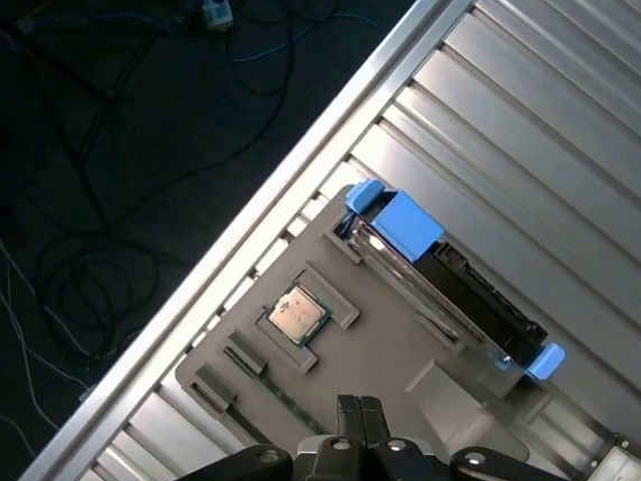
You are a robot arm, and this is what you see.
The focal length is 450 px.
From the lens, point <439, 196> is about 35.3 cm away.
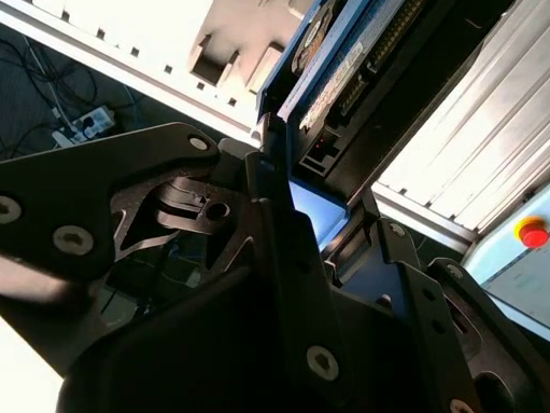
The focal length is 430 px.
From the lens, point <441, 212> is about 55.2 cm away.
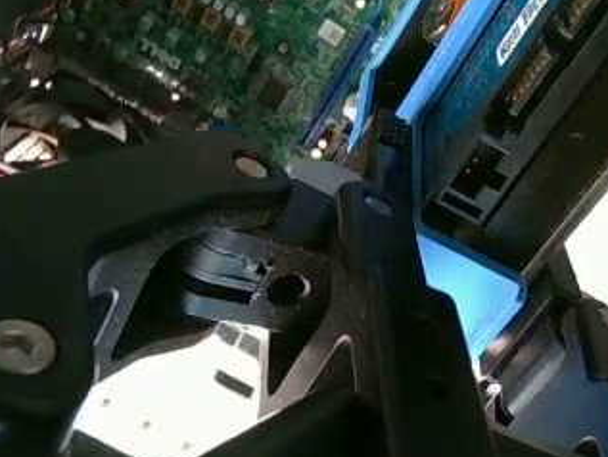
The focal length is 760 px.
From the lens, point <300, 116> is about 47.0 cm away.
